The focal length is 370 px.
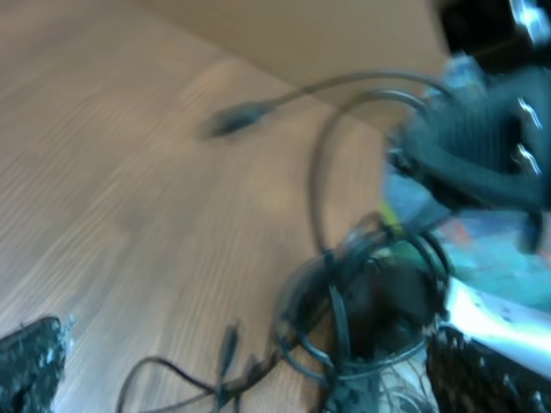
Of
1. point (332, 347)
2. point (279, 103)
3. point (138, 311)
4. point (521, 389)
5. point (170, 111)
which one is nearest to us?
point (521, 389)

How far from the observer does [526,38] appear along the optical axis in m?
0.19

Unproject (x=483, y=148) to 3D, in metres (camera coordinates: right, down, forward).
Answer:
(0.094, -0.026, 0.175)

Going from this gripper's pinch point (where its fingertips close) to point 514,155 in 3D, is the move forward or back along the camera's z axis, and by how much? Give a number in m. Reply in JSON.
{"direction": "forward", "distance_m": 0.083}

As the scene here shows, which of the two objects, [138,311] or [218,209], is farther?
[218,209]

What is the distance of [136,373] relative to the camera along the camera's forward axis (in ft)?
1.27

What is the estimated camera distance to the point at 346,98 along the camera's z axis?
0.87m

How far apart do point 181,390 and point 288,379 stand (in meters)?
0.13

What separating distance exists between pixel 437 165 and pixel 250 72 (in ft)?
2.45

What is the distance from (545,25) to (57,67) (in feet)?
2.25

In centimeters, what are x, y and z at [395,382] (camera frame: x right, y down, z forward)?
(14.9, 22.0, 47.3)

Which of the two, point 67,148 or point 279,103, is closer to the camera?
point 67,148

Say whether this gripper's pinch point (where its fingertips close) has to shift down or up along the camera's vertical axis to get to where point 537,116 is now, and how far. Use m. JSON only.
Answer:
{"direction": "up", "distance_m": 0.075}

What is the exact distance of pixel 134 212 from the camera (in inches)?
19.93

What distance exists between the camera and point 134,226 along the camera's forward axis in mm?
494

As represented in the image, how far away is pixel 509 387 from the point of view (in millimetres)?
70

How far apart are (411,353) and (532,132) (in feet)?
0.90

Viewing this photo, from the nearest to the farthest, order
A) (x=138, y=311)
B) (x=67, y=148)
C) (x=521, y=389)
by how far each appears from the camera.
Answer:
(x=521, y=389) < (x=138, y=311) < (x=67, y=148)

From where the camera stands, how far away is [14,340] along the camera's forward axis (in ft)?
0.24

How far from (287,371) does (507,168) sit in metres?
0.37

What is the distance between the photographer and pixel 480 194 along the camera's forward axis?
0.580 ft

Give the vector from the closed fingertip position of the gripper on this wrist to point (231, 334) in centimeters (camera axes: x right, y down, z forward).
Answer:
(-4.8, 12.4, 36.2)

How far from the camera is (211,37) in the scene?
84.4 cm

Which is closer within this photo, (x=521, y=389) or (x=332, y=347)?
(x=521, y=389)

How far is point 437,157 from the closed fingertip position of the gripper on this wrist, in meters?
0.12

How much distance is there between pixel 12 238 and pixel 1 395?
43.3cm

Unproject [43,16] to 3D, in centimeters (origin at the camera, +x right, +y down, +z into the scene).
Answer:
(-45.0, -36.8, 68.7)
